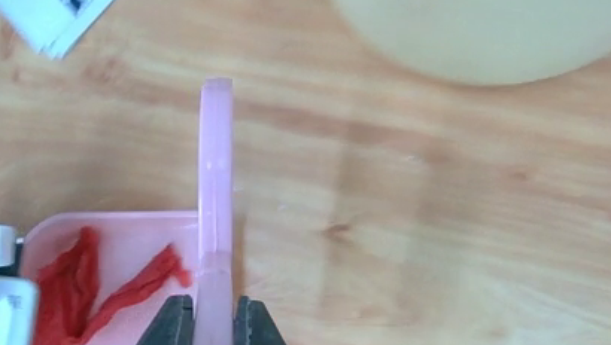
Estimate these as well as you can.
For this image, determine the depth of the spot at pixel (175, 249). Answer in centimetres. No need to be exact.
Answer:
40 cm
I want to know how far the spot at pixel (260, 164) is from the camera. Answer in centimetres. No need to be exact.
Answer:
41 cm
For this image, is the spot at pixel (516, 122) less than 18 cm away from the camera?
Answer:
nope
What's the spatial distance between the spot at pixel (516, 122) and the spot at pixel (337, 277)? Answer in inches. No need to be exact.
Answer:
5 in
